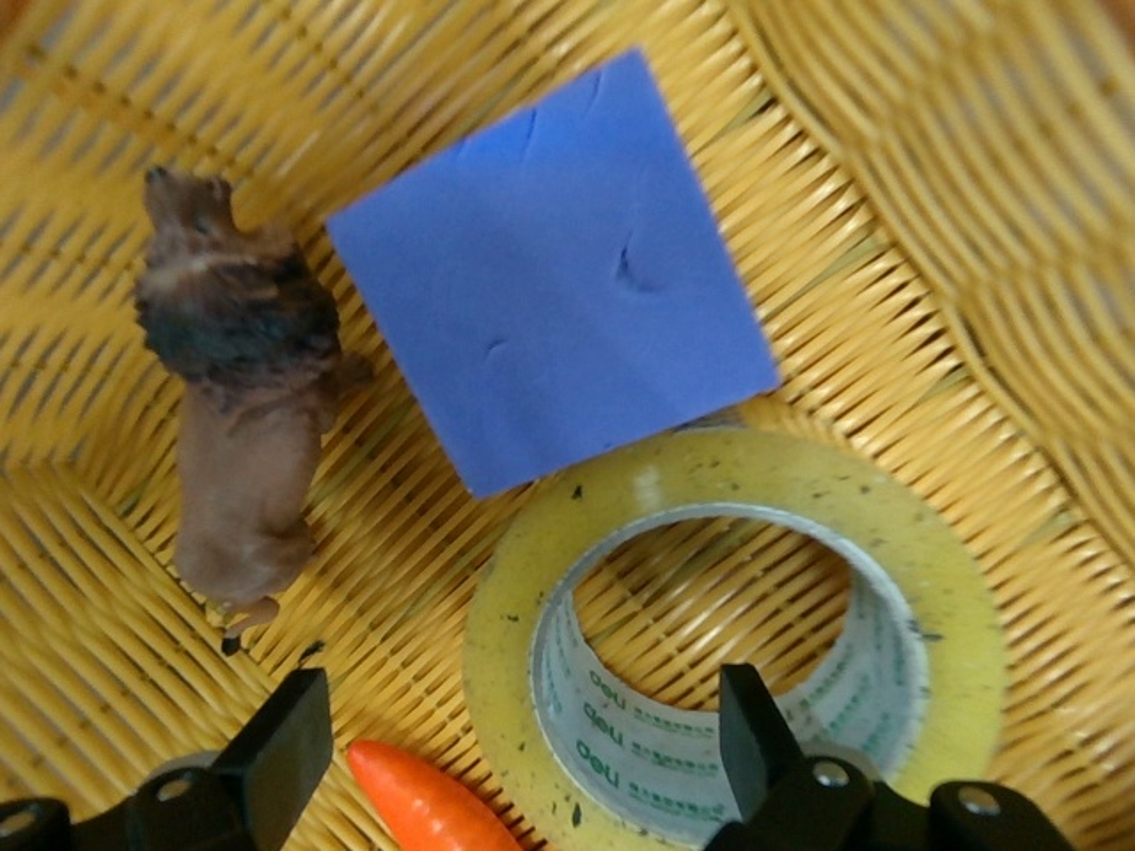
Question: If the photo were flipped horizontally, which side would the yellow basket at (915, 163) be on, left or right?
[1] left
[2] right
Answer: 1

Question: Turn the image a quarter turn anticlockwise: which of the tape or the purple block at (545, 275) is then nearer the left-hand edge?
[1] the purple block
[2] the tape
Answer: 1

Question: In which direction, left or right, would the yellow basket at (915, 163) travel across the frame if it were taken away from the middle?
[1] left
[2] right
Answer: 2

